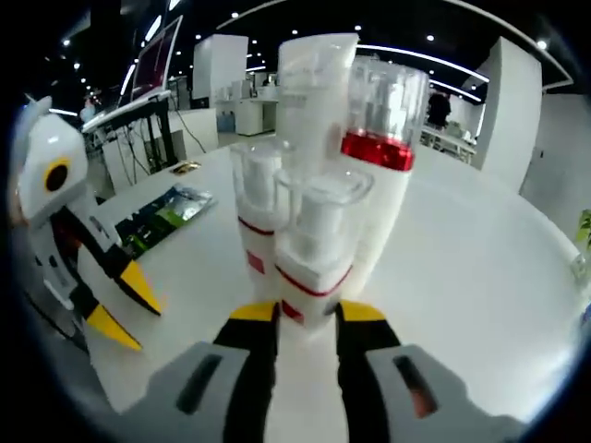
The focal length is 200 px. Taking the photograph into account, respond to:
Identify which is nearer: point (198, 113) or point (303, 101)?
point (303, 101)

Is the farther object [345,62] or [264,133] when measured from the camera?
[264,133]

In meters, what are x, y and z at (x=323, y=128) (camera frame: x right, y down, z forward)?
(0.010, -0.050, 0.102)

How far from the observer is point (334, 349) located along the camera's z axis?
11.7 cm

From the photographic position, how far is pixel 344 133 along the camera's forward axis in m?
0.093

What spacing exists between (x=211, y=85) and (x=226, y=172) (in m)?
4.210

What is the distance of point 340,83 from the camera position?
0.085 metres

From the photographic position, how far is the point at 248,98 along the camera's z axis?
308.3 centimetres

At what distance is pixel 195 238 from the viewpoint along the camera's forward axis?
0.646 feet

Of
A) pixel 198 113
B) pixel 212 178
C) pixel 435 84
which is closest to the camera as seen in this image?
pixel 212 178

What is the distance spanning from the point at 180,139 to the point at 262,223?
203.9cm

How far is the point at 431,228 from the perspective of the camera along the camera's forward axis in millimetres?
244

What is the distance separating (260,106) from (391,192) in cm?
387.6

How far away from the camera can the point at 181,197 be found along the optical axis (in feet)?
0.864

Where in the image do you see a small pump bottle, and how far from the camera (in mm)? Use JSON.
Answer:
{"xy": [314, 254], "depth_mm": 81}

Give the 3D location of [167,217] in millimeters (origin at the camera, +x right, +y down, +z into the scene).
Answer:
(-192, 1, 219)

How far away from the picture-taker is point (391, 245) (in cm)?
21.1

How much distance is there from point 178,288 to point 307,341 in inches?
4.86
